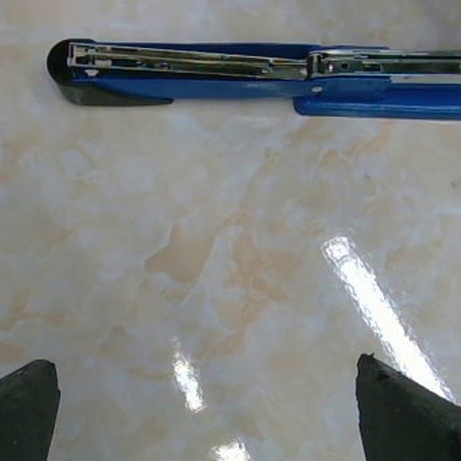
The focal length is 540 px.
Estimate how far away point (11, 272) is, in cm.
29.0
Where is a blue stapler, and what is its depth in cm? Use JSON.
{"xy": [360, 83], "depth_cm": 29.3}
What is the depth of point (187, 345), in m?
0.294
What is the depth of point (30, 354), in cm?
28.6
